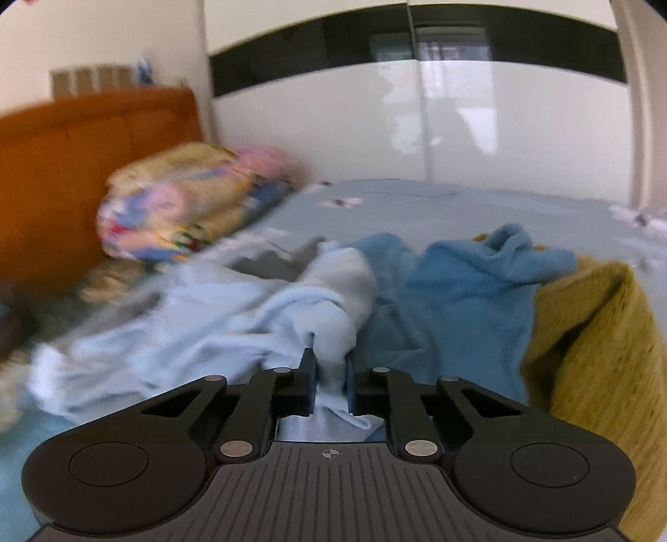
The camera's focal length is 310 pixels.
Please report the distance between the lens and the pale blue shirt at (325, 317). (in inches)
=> ~5.5 inches
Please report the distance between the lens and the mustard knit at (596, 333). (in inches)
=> ~4.8 inches
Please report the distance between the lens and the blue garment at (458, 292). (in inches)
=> ~8.2 inches
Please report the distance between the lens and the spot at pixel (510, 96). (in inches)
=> ~37.9 inches
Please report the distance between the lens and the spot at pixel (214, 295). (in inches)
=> ~9.6 inches
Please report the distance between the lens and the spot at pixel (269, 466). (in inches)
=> ~1.9 inches
